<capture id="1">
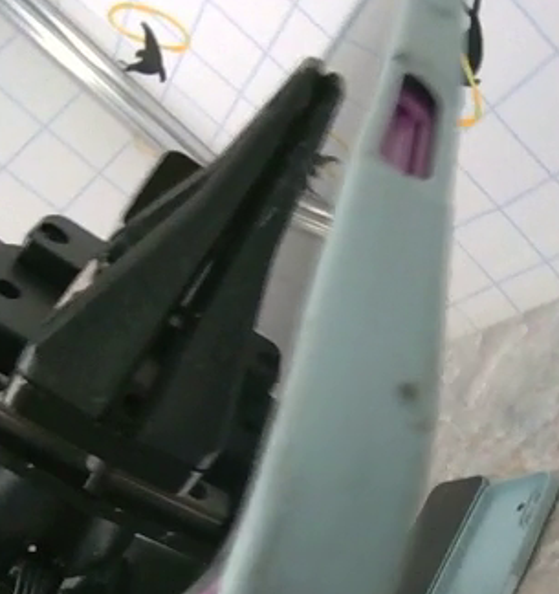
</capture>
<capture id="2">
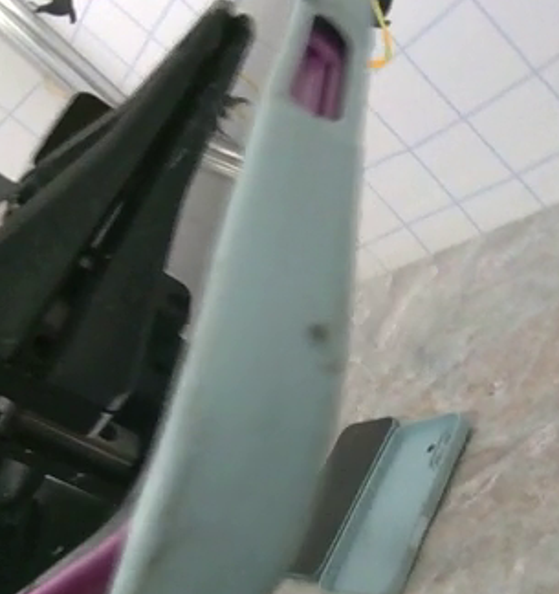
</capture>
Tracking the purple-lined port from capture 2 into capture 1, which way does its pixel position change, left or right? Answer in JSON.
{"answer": "right"}
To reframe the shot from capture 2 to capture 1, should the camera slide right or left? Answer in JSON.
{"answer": "left"}
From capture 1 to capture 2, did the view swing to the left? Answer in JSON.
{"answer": "no"}
